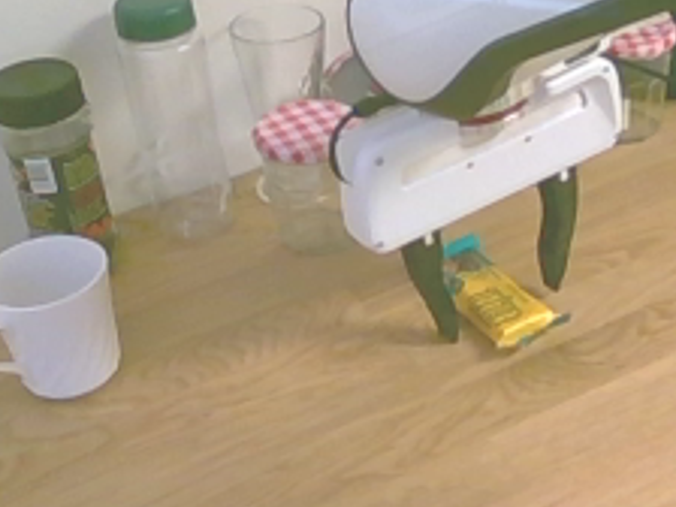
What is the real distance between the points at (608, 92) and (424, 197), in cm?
14.2
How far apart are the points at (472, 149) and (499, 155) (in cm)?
2.0
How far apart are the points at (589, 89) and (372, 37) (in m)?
0.239
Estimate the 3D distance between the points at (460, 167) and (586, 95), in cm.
10.1
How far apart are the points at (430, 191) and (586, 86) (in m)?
0.125
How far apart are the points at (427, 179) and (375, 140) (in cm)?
4.7
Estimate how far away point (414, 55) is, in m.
0.548
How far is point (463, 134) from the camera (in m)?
0.725
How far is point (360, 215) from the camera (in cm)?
71.8
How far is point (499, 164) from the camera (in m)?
0.750
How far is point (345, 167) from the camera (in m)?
0.710
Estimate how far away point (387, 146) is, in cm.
70.0
